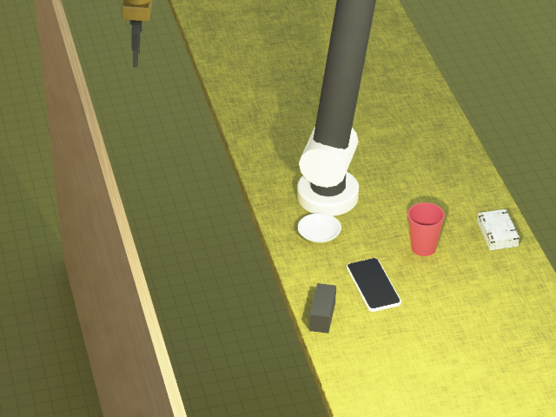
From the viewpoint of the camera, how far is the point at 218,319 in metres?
4.722

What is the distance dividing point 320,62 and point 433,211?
0.683 metres

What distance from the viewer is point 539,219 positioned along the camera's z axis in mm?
5043

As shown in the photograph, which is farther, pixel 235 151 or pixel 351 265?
pixel 235 151

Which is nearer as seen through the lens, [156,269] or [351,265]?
[351,265]

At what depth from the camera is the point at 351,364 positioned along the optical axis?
3323 mm

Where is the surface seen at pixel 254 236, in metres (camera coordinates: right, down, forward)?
(-0.070, 0.083, 4.985)

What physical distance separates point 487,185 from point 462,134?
18.7 centimetres

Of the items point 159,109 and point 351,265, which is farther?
point 159,109

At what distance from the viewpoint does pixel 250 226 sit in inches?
197.65

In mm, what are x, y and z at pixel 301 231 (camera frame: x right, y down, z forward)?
(49, 49, 3597)

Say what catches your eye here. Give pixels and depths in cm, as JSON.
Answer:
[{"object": "box", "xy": [498, 229], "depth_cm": 358.4}, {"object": "phone", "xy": [373, 284], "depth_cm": 348.4}]

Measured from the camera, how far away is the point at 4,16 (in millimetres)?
5858

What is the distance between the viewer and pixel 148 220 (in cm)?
504.2

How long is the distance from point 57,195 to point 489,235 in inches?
61.37

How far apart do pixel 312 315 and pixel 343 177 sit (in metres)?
0.361

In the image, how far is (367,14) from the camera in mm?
3345

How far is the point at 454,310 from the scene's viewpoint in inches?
135.33
